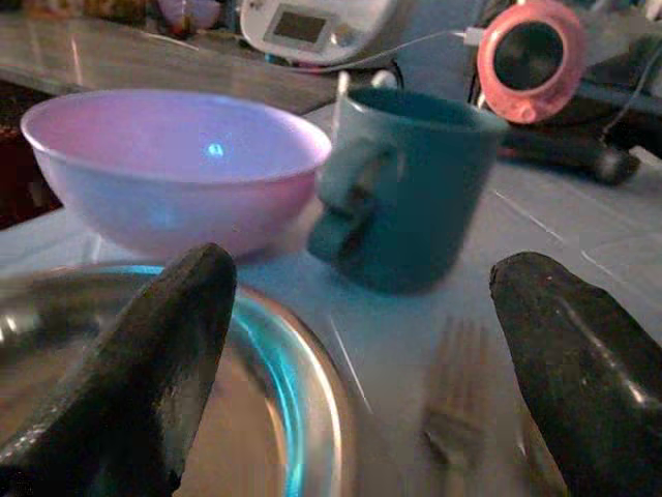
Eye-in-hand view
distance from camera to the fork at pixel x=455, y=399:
0.162 m
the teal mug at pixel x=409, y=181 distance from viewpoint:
0.174 m
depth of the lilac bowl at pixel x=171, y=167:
0.241 m
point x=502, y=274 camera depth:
0.096 m
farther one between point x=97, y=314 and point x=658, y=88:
point x=658, y=88
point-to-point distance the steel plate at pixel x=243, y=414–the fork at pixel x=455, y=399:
0.081 m
